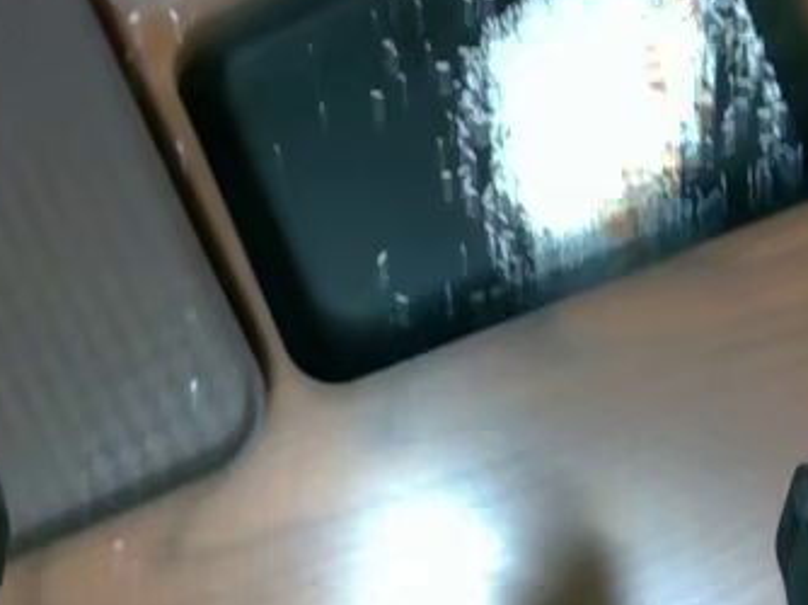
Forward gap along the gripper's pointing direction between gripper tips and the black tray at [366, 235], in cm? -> Counting only the direction the gripper points, the black tray at [366, 235] is ahead of the jaw tips by 29.7cm.
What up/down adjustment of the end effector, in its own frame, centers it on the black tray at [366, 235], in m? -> The up/down offset of the black tray at [366, 235] from the tool axis, in the tool frame, is 0.093m down.
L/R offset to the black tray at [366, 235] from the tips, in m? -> I need to move sideways to line up with the black tray at [366, 235], and the move is 0.010m left.
